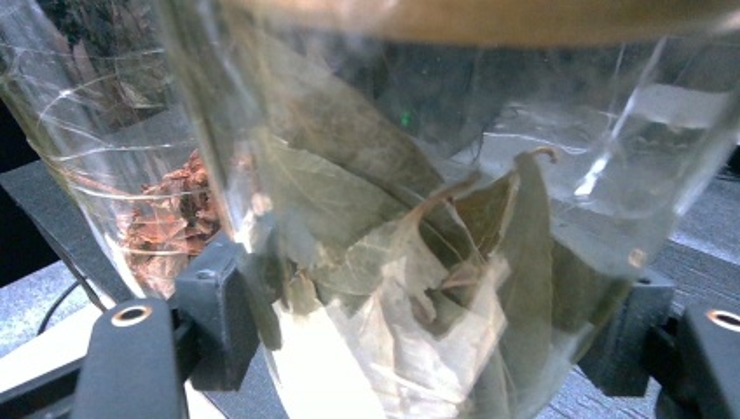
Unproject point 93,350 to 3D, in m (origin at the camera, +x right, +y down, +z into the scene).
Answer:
(-0.041, 0.021, 0.056)

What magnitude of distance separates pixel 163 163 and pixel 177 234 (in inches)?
1.16

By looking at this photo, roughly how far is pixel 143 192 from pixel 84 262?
91 mm

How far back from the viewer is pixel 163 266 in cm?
14.9

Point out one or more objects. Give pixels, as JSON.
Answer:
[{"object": "leaf jar", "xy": [419, 262]}]

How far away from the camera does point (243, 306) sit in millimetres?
77

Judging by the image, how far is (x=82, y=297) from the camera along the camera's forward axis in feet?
3.63

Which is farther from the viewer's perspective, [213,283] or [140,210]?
[140,210]

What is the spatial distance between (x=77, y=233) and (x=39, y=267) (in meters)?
1.19

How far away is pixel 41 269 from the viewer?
1.15 m

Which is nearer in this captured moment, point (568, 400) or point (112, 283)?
point (568, 400)

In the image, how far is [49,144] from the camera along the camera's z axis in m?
0.11

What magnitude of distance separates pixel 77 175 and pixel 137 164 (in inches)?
0.66

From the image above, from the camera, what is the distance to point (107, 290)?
6.91 inches

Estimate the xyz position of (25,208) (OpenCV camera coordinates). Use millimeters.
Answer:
(-197, 0, 216)

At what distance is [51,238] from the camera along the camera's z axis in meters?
0.20

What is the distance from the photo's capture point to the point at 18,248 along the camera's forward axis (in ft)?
3.29

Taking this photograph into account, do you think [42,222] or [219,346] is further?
[42,222]
